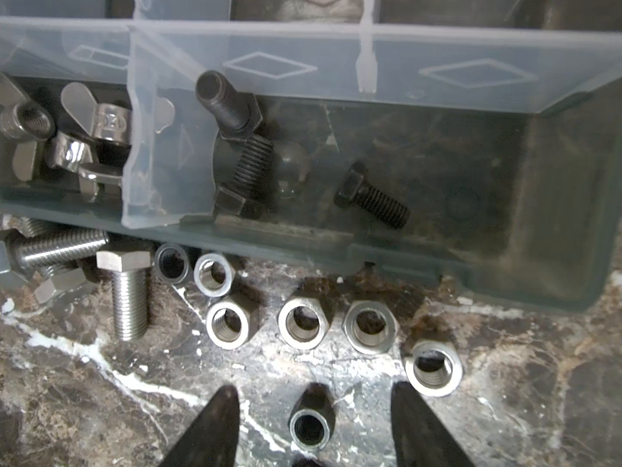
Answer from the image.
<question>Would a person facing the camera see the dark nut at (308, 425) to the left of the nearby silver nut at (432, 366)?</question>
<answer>no</answer>
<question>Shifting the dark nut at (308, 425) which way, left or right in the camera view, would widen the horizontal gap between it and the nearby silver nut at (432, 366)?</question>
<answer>left</answer>
